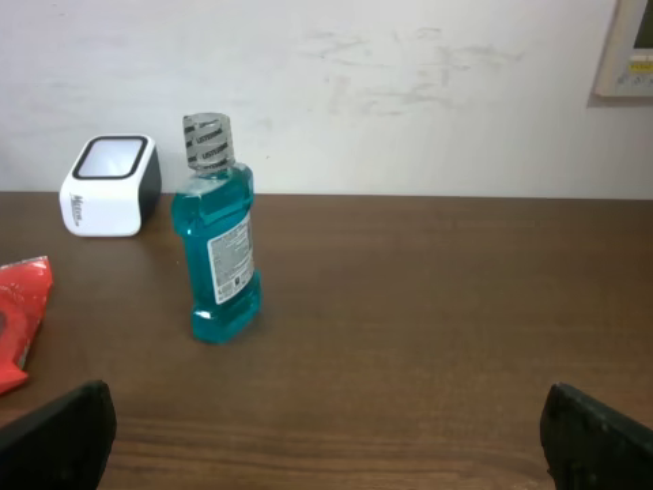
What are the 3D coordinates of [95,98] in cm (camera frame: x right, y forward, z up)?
(-30.4, 57.7, 19.3)

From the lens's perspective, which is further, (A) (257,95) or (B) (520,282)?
(A) (257,95)

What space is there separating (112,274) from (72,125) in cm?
27.4

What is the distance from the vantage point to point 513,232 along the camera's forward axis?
1.758 ft

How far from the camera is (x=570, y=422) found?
8.5cm

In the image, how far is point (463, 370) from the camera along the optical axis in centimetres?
33.6

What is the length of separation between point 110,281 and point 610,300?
48.5 cm

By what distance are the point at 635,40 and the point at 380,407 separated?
527 millimetres

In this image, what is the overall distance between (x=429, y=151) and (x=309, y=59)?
7.81 inches

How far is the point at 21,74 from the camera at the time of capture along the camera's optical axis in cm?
56.4

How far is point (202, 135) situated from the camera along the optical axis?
0.953ft

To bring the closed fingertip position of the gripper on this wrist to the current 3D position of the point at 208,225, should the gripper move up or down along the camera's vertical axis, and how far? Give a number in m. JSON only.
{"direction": "up", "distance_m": 0.048}

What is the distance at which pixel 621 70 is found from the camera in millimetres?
534

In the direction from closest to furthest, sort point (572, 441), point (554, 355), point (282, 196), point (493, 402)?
1. point (572, 441)
2. point (493, 402)
3. point (554, 355)
4. point (282, 196)

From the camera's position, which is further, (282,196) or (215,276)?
(282,196)

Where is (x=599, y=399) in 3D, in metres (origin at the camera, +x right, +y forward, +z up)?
(0.194, 0.312, -0.110)

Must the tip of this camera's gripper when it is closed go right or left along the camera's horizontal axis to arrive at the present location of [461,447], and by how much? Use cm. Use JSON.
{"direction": "right", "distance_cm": 8.6}

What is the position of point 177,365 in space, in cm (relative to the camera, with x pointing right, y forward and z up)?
(-11.5, 33.9, -9.3)

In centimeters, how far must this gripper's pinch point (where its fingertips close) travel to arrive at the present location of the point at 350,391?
23.4

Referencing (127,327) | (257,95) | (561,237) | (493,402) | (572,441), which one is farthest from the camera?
(257,95)

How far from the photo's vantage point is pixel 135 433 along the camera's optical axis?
0.285 m

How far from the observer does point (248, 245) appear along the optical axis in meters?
0.352

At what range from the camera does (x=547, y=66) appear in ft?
1.763

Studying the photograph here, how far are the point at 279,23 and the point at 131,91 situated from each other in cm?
21.4

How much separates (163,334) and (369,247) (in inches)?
9.36

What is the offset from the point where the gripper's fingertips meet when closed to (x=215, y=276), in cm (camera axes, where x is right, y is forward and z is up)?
(-8.2, 23.4, 1.1)

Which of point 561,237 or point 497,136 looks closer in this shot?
point 561,237
